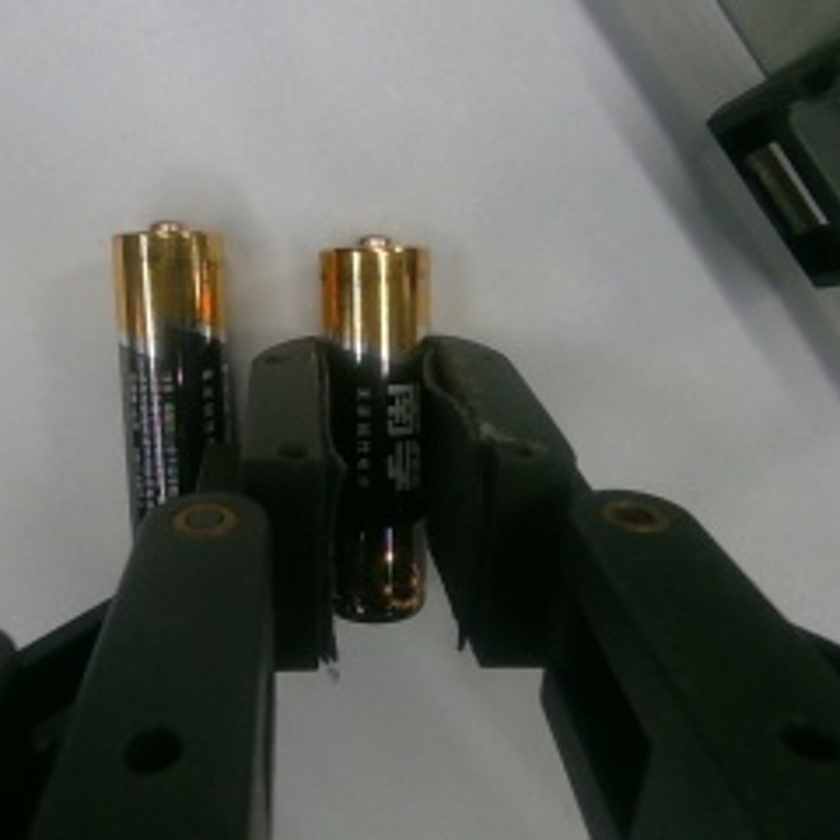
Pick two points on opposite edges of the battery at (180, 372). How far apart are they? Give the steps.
Actual size ≈ 1.3 cm
Endpoints: (124, 376), (225, 369)
Size in pixels = √((225 − 124)² + (376 − 369)²) = 101 px
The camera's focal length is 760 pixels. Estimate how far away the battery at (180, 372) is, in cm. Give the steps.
Distance = focal length × actual size ÷ size in pixels = 760 × 1.3 ÷ 101 = 9.8 cm
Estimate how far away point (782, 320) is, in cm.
10.5
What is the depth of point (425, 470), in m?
0.09
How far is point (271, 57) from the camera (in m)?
0.10
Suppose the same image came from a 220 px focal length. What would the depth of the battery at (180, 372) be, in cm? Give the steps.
Distance = focal length × actual size ÷ size in pixels = 220 × 1.3 ÷ 101 = 2.8 cm
